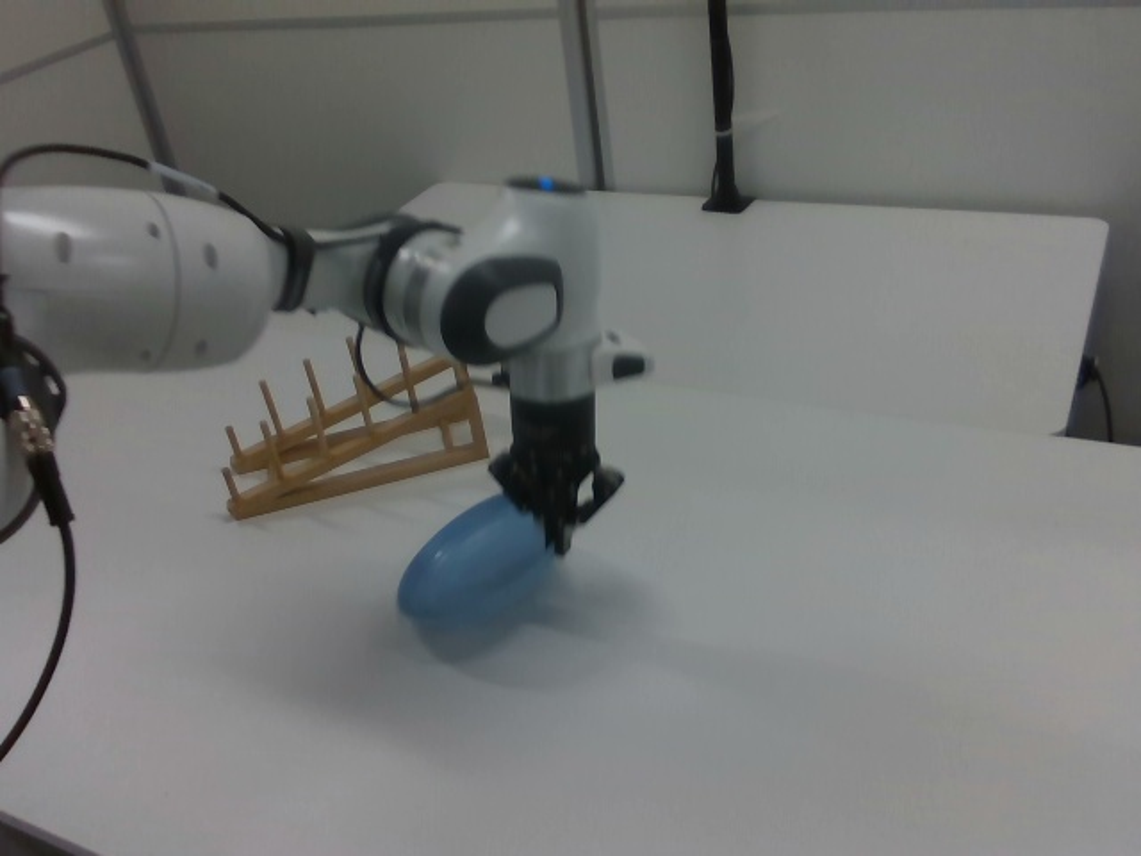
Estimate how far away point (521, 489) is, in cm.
101.6
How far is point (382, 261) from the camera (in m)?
0.833
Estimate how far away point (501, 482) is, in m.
0.996
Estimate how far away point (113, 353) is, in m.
0.610
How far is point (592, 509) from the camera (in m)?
0.968
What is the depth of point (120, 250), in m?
0.590
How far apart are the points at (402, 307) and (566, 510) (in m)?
0.261
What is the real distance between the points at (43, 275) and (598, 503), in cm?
51.9
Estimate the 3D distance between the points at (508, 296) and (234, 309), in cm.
22.2
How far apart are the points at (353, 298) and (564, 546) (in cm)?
30.9
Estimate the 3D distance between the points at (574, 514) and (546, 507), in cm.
2.7
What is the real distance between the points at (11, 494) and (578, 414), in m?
0.489
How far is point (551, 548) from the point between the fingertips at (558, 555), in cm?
1.7
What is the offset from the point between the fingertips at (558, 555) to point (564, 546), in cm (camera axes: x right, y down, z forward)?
0.5, -1.0, -1.6
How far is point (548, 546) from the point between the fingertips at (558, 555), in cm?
2.0
